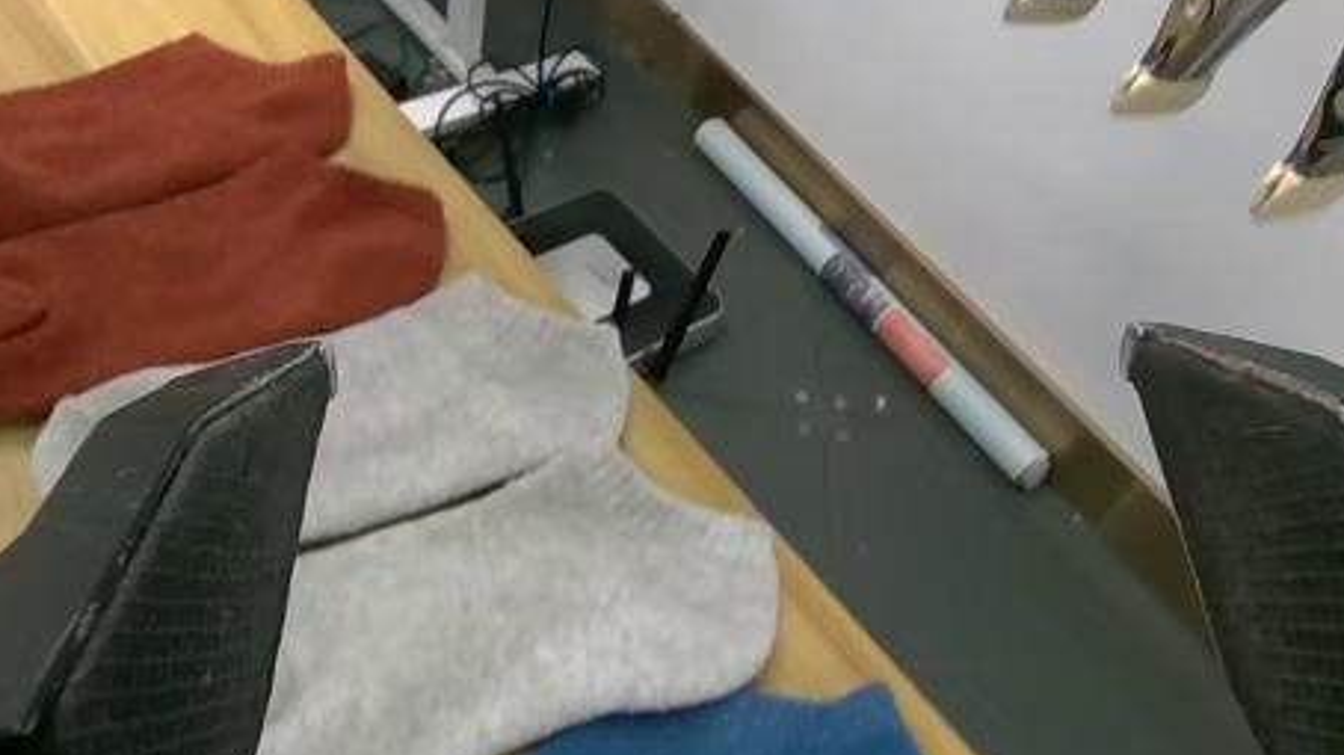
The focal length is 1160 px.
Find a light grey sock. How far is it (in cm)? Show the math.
Position in the image: (552, 605)
Opposite edges: (450, 512), (526, 745)
Apparent size = sqrt((526 - 450)^2 + (745 - 512)^2) = 245 px
Physical size ≈ 7.9 cm
Depth = focal length * physical size / apparent size = 1160 * 7.9 / 245 = 37.4 cm
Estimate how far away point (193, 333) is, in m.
0.42
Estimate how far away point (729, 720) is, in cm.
34.1
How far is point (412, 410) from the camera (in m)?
0.41
